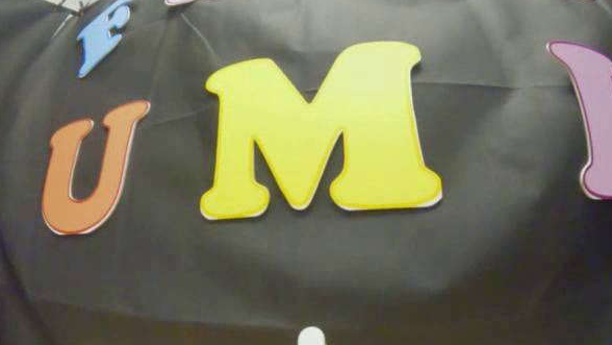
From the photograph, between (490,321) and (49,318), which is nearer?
(490,321)

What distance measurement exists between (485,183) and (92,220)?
0.66 m

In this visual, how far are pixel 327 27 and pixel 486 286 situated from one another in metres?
0.56

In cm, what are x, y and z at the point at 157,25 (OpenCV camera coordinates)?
(-35.2, -43.5, 68.6)

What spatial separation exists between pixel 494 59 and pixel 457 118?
16.6cm

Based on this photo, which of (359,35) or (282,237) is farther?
(359,35)

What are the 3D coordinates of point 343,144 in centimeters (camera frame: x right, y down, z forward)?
(5.4, -4.8, 48.3)

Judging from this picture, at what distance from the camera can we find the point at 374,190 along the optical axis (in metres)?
0.45

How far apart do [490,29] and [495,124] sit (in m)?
0.25

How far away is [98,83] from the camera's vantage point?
665 mm

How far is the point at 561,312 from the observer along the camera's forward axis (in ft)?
1.11

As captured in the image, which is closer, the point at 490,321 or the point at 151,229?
the point at 490,321

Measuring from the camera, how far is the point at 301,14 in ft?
1.99

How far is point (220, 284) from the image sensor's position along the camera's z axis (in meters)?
0.45

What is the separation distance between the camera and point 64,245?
0.52m

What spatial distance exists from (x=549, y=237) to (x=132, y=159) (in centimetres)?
68.8

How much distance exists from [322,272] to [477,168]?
0.27 m

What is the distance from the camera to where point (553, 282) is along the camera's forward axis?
0.35 metres

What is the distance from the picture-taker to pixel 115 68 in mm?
669

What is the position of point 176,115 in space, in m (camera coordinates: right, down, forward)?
(-0.233, -0.130, 0.575)

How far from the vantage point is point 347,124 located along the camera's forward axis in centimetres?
49.3
